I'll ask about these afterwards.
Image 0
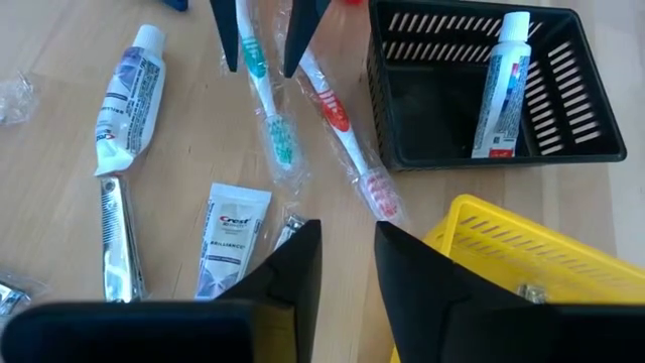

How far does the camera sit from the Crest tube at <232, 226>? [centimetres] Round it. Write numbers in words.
Nineteen centimetres.
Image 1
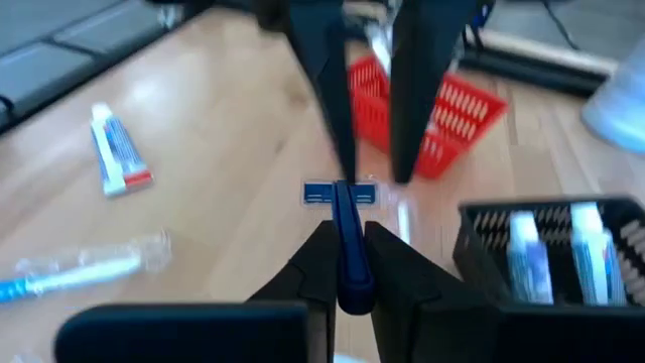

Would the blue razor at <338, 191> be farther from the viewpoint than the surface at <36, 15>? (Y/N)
N.
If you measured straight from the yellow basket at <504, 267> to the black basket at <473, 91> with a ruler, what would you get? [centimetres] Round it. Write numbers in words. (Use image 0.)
Fourteen centimetres.
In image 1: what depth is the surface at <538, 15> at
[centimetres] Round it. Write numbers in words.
Two hundred seventy-five centimetres.
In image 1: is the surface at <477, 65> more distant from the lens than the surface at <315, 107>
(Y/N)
Y.
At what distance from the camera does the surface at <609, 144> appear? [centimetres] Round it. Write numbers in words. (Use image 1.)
Forty-one centimetres.
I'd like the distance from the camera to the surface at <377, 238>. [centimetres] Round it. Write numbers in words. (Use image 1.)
Nine centimetres.
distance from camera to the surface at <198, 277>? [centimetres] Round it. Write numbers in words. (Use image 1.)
Twenty-two centimetres.
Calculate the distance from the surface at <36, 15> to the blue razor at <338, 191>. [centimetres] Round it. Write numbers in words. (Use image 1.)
Two hundred nineteen centimetres.
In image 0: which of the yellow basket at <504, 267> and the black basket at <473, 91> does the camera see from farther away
The black basket.
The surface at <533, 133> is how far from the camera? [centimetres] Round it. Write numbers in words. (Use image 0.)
Twenty-five centimetres.
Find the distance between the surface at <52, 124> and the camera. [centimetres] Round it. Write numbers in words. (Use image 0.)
Twenty centimetres.
